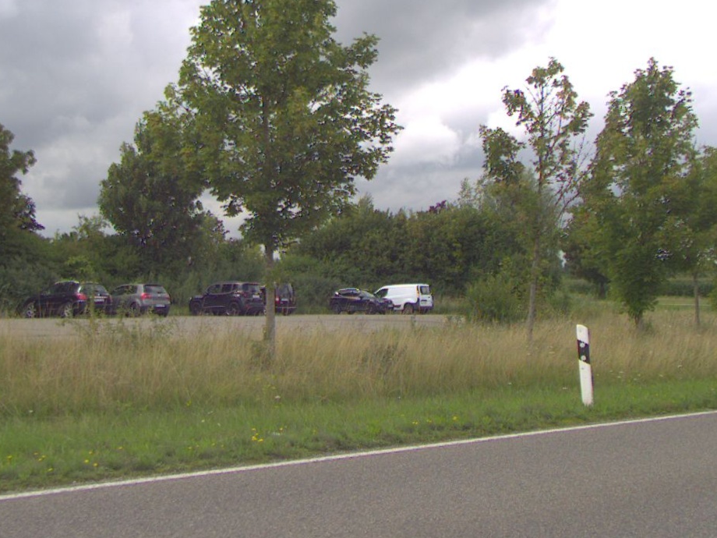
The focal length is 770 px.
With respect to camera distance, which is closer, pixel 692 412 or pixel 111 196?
pixel 692 412

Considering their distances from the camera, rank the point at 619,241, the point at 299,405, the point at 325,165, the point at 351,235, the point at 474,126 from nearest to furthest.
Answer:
the point at 299,405
the point at 325,165
the point at 474,126
the point at 619,241
the point at 351,235

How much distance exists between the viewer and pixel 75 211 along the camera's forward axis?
43.9 meters

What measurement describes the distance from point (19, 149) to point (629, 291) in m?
27.9

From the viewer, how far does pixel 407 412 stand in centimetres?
856

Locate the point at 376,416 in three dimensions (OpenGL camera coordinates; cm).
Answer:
(16, -150, -821)

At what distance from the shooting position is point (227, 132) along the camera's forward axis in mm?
12288

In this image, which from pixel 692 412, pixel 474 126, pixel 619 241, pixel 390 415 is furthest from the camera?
pixel 619 241

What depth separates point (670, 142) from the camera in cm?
2394

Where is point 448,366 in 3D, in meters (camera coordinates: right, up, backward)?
(1.46, -1.58, -13.30)

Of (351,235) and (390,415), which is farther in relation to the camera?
(351,235)

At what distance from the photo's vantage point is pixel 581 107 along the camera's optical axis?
59.8ft

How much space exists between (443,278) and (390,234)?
503cm

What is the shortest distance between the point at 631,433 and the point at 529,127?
11711mm

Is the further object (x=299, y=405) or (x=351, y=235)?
(x=351, y=235)

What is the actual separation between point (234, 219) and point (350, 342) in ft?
9.78

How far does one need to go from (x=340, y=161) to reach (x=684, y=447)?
6.91m

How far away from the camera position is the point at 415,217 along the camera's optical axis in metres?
58.1

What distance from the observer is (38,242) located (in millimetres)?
38806

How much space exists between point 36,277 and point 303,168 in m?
25.7

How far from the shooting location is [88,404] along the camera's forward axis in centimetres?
855

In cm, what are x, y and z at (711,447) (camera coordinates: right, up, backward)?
(311, -155, -749)

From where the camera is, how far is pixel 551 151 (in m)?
19.3
